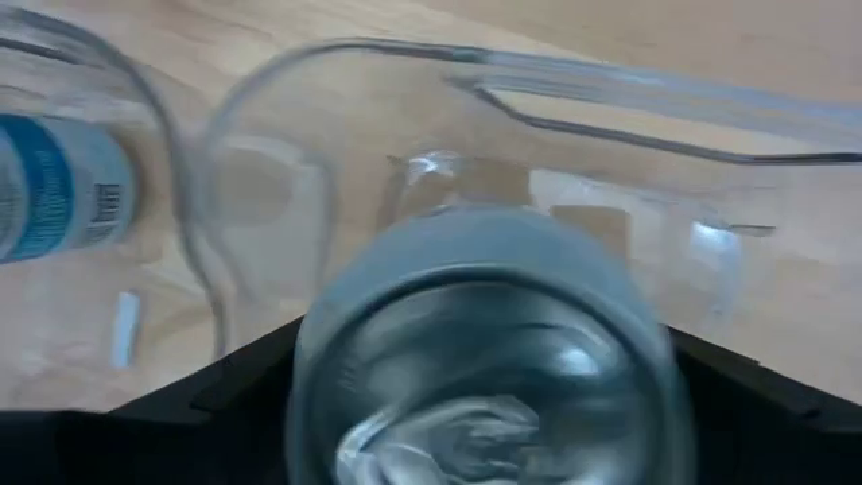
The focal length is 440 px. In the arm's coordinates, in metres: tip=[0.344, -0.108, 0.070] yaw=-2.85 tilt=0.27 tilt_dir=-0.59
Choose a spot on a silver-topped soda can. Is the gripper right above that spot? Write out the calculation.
Silver-topped soda can: pixel (482, 357)
Where the gripper would land: (474, 319)
Offset right in the picture ≈ 0.004 m
Offset up in the picture ≈ 0.007 m, ignoring height (the point only appears below the landing spot because of the viewpoint)
Picture right, in the arm's axes = (cos(yaw), sin(yaw)) = (cos(-2.85), sin(-2.85)) = (-0.958, -0.287)
Picture up, in the arm's axes = (-sin(yaw), cos(yaw)) = (0.287, -0.958)
Move = offset right * picture right + offset up * picture up = 0.004 * (-0.958, -0.287) + 0.007 * (0.287, -0.958) = (-0.002, -0.008) m
Goal = tip + move = (0.344, -0.108) + (-0.002, -0.008) = (0.342, -0.116) m
Distance to move = sqrt((-0.002)^2 + (-0.008)^2) = 0.008 m
Lined up (within 0.02 m)? 0.008 < 0.02, so yes
